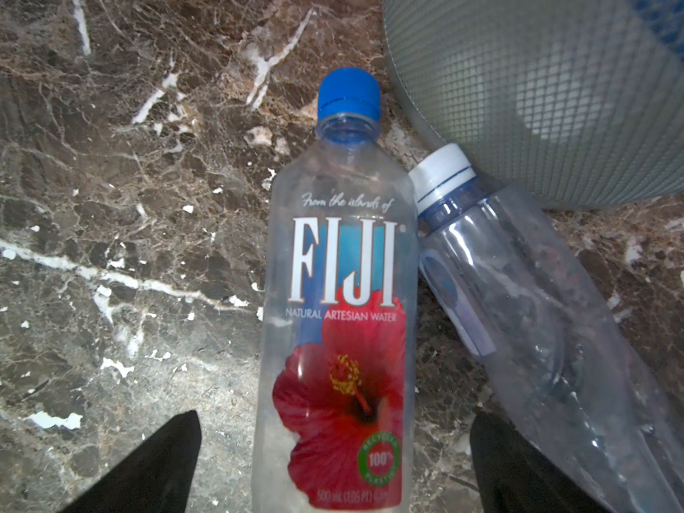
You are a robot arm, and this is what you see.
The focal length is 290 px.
Using the bottle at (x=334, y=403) as the anchor, say whether the white cap at (x=443, y=172) is right or left of it in the image.
Answer:
right
is the white cap at (x=443, y=172) down or up from the bottle in the photo? one word answer
Answer:
up
